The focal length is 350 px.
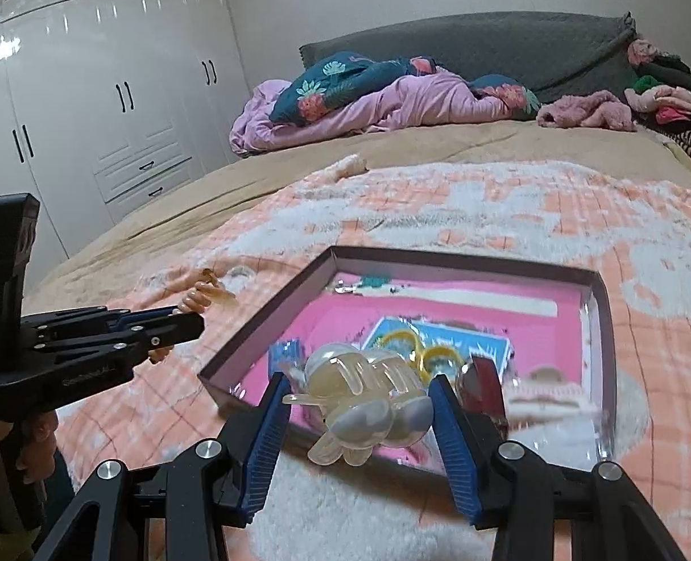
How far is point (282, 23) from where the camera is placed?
2181 millimetres

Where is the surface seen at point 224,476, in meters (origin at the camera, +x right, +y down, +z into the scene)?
(-0.028, 0.044, 0.067)

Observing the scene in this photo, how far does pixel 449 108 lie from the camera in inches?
51.10

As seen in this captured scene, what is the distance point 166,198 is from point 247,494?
4.928 feet

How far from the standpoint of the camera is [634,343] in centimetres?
22.3

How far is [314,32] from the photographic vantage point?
212.1 cm

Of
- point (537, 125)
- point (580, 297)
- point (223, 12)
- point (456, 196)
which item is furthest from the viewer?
point (223, 12)

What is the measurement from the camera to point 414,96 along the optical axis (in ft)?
4.358

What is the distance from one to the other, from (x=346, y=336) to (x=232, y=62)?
9.983 ft

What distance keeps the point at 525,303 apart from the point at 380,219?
28.3 cm

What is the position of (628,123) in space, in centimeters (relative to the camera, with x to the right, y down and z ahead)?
(108.2, -63.3, 91.5)

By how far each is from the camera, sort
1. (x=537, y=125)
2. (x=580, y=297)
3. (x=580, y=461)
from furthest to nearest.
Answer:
(x=537, y=125), (x=580, y=297), (x=580, y=461)

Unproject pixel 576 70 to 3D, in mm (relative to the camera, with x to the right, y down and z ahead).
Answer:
(1211, -1145, 1303)

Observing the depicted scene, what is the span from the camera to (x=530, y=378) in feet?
0.662

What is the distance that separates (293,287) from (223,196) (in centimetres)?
76.1

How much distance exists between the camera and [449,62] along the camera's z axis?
65.48 inches

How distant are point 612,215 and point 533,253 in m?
0.212

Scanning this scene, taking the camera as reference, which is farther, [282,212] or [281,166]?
[281,166]

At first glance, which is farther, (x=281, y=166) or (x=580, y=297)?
(x=281, y=166)

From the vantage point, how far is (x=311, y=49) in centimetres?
211.2

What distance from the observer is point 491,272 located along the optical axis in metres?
0.331

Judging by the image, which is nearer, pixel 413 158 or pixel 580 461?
pixel 580 461

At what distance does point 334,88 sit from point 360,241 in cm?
123.3
